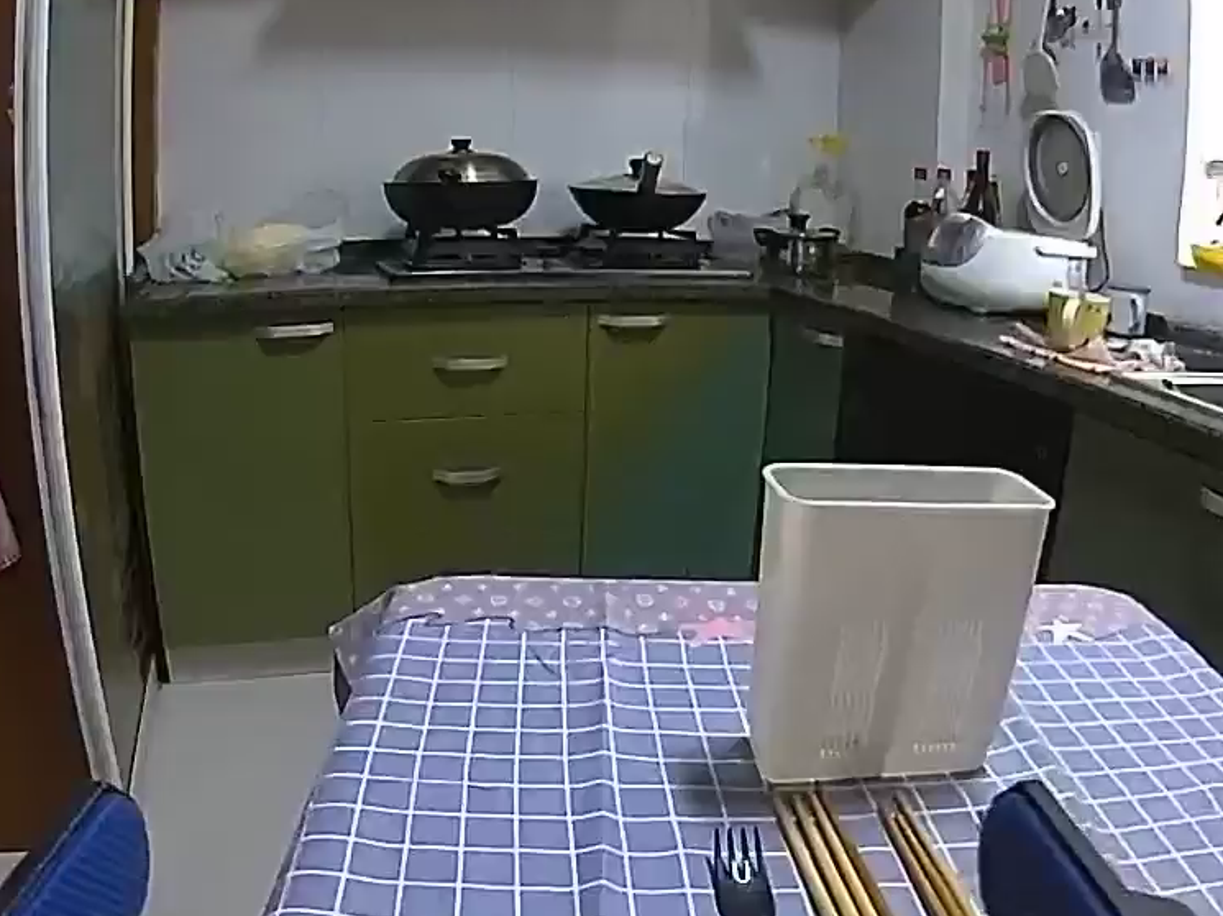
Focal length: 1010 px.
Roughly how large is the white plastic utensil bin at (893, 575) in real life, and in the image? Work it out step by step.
Real size ≈ 16.5 cm
Opposite edges: (892, 777), (909, 467)
Apparent size = √((909 - 892)² + (777 - 467)²) = 310 px
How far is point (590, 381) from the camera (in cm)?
196.5
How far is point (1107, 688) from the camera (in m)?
0.60
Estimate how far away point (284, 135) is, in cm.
213.2
